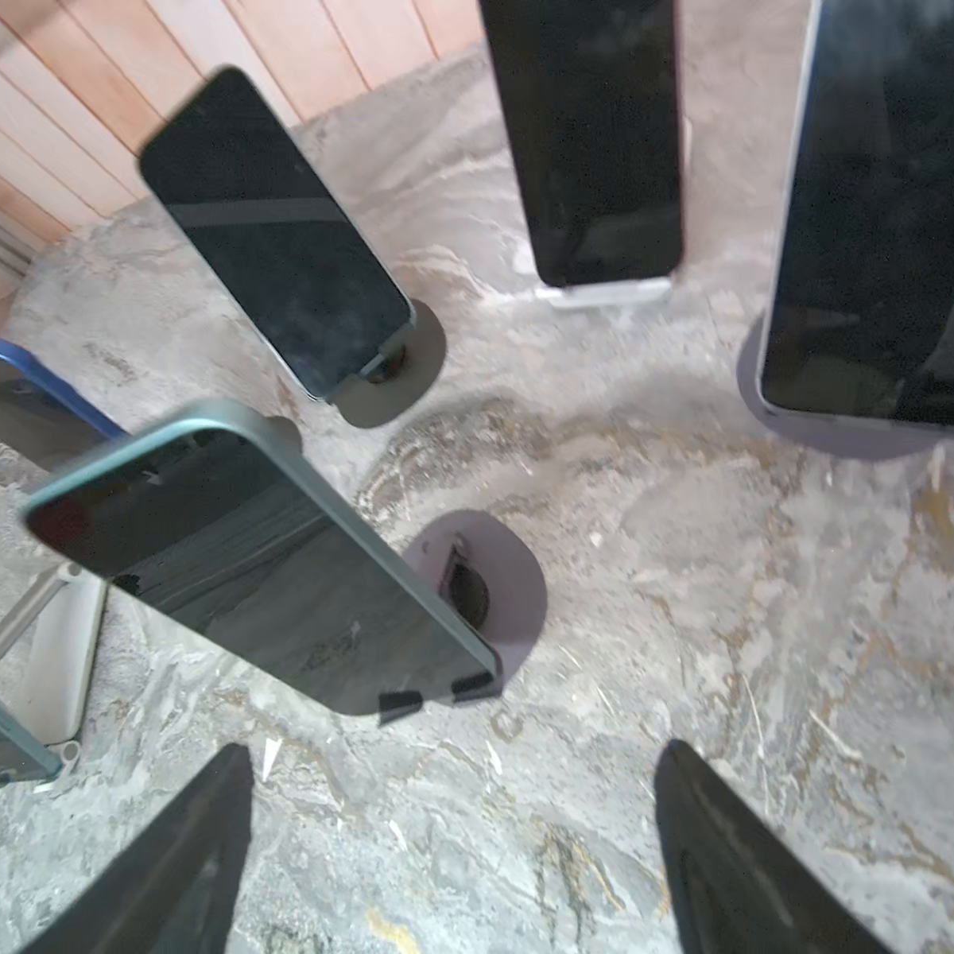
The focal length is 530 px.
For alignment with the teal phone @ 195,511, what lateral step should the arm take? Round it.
2 inches to the left.

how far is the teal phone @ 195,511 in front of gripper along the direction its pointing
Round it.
2 inches.

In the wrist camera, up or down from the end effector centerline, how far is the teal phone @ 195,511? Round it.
1 inch up.

